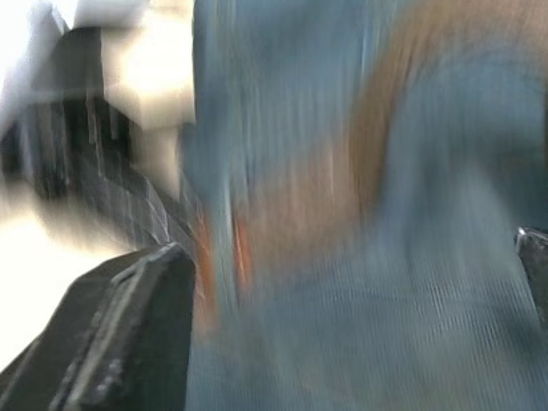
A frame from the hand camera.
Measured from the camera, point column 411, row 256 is 0.17 m away.
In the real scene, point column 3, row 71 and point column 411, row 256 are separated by 0.15 m, point to point.
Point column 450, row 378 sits 0.15 m from the camera.
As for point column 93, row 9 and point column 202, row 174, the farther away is point column 202, row 174.
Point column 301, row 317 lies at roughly 0.19 m from the camera.
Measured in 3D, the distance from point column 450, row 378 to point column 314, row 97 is 0.13 m.
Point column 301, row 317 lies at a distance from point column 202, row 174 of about 0.08 m.
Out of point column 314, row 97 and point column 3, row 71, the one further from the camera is point column 314, row 97.
